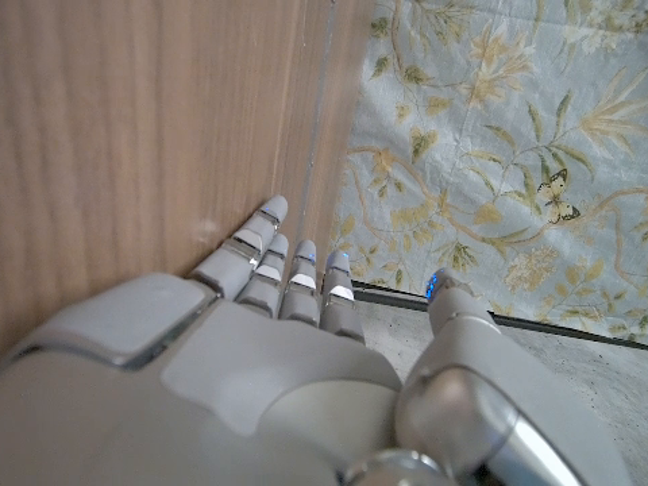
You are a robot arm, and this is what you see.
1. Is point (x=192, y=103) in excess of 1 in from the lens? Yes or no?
yes
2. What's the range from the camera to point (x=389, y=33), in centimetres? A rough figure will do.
~47 cm
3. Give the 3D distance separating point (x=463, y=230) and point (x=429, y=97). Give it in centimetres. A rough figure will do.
~21 cm
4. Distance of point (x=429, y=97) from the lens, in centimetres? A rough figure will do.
~49 cm
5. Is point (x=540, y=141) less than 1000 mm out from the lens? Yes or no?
yes
